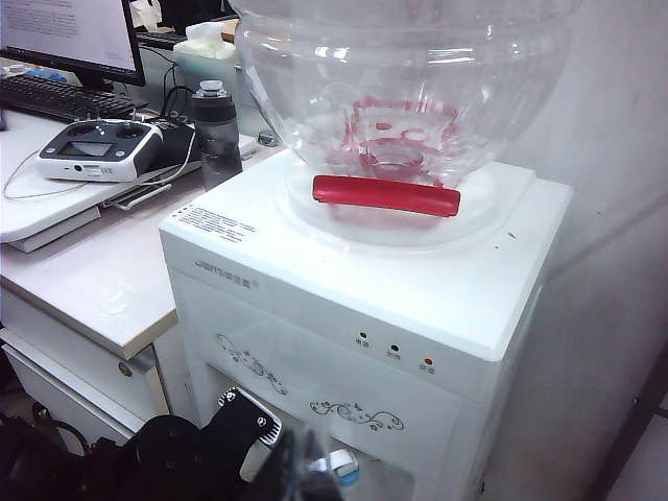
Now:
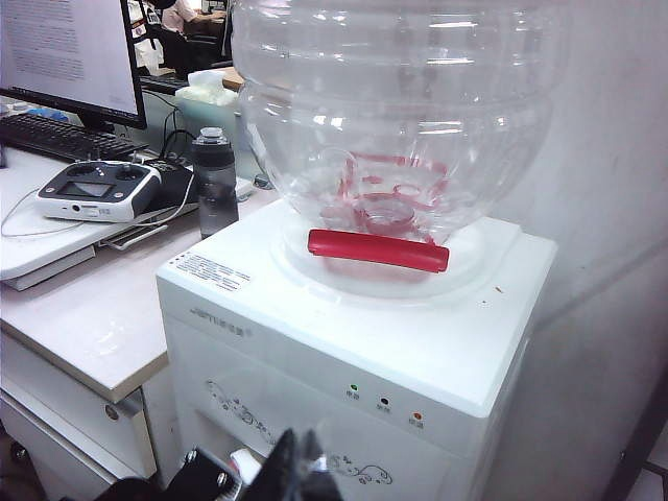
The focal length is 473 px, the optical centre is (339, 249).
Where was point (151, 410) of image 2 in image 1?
[164, 366]
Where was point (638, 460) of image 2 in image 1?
[650, 405]
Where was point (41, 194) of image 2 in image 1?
[42, 155]
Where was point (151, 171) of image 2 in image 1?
[152, 129]
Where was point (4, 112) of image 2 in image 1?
[1, 74]
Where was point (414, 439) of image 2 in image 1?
[426, 385]
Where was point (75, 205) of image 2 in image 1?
[77, 165]
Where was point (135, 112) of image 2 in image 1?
[132, 68]
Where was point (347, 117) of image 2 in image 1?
[350, 47]
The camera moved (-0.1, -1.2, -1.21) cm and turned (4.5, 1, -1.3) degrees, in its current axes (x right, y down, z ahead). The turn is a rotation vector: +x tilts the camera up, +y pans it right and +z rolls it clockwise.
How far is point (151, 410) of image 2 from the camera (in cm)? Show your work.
Same point in image 1: (164, 366)
Lens distortion: small
With the camera's turn undone = (164, 366) rotated by (-4.5, -1, 1.3) degrees = (147, 403)
Shift in y = 403 - 410 = -7 px, too small to triangulate
Depth: about 62.8 cm
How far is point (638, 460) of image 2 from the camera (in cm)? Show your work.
Same point in image 1: (650, 405)
Lens distortion: small
With the camera's turn undone = (650, 405) rotated by (-4.5, -1, 1.3) degrees = (643, 452)
Shift in y = 452 - 460 = -8 px, too small to triangulate
Depth: about 56.7 cm
